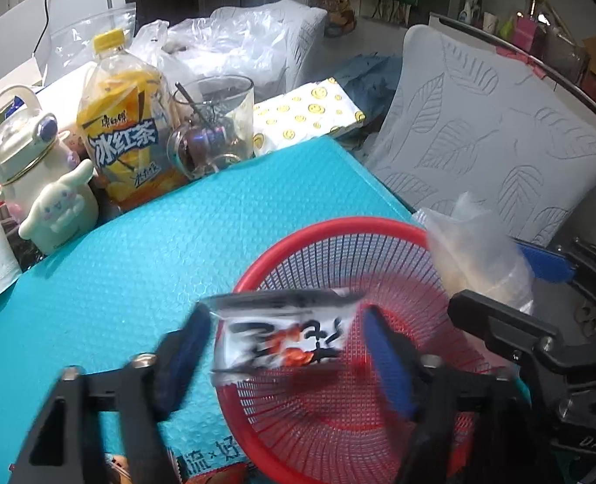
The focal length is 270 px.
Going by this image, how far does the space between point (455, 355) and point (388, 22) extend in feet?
7.564

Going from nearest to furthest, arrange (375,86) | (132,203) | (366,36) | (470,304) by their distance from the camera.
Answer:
1. (470,304)
2. (132,203)
3. (375,86)
4. (366,36)

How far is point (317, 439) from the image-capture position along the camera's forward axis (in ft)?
0.439

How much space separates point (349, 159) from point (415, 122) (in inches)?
10.19

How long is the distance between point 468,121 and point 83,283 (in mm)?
588

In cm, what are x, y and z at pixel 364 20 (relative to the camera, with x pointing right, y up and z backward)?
(52.1, 164.5, -144.8)

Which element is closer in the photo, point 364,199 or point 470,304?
point 470,304

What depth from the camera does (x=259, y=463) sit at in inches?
3.59

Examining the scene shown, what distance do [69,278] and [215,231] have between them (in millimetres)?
154

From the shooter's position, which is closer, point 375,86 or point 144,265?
point 144,265

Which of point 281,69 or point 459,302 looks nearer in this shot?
point 459,302

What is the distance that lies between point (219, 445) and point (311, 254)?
0.148 m

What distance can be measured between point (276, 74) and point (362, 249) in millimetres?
383

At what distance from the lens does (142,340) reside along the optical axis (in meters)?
0.169

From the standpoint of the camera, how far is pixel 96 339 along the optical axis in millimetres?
161

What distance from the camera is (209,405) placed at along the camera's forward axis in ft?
0.496

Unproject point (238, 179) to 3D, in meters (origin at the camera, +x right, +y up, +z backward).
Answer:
(-0.059, 0.063, -0.260)

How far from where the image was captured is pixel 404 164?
18.78 inches

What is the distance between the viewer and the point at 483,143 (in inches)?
14.34

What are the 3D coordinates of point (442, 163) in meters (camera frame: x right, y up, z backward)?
(0.265, 0.142, -0.425)

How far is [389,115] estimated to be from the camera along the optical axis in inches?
18.59

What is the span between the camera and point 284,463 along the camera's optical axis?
0.094m

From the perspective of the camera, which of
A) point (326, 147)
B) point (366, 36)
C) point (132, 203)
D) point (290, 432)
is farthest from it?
point (366, 36)
